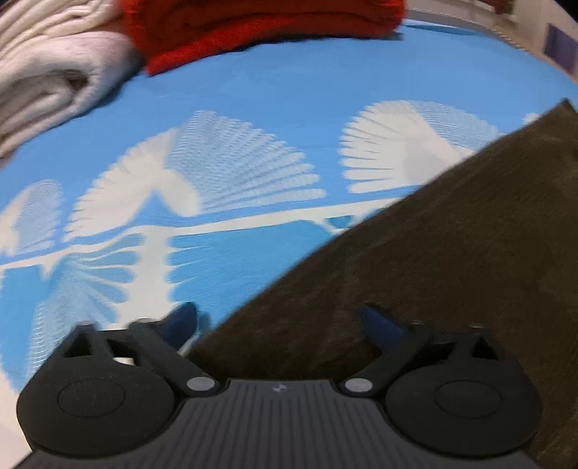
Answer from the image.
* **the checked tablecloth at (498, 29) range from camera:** Can't see any checked tablecloth
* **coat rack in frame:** No
